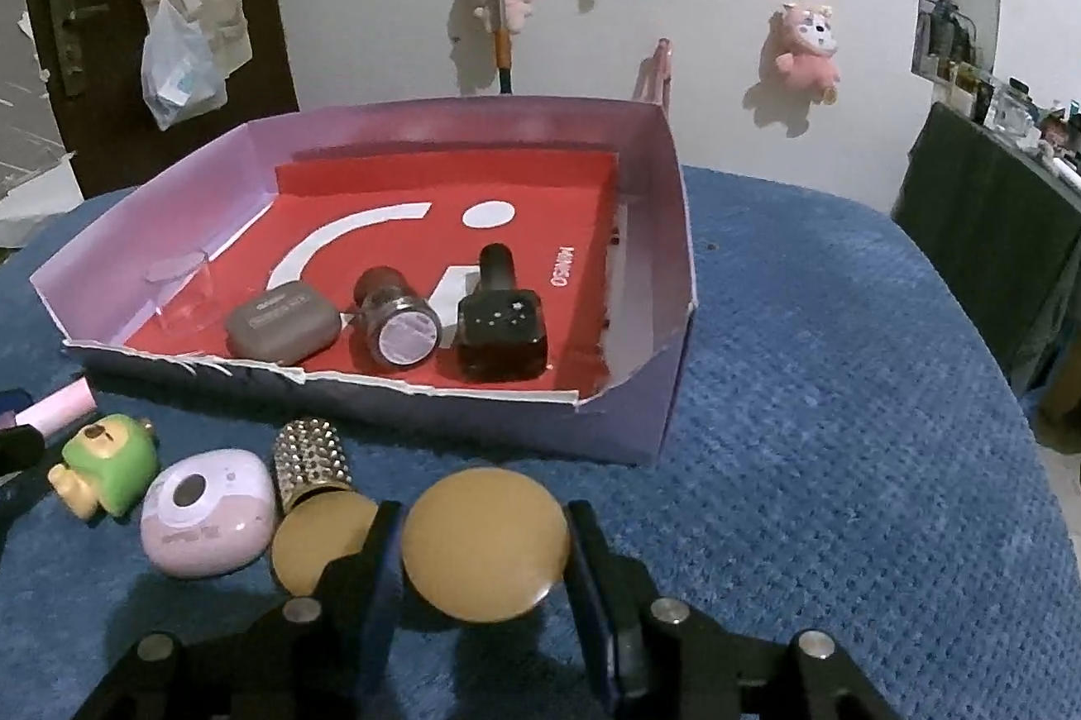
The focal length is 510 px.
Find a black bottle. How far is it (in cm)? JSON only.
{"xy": [503, 319], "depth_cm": 19.4}
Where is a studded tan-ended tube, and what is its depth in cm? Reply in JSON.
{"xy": [314, 476], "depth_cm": 14.6}
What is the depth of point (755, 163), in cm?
111.4
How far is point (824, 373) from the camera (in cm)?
19.0
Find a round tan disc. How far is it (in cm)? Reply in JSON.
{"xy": [486, 546], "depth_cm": 10.8}
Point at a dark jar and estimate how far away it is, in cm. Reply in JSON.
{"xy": [395, 327], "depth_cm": 19.6}
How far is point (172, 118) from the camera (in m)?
0.808
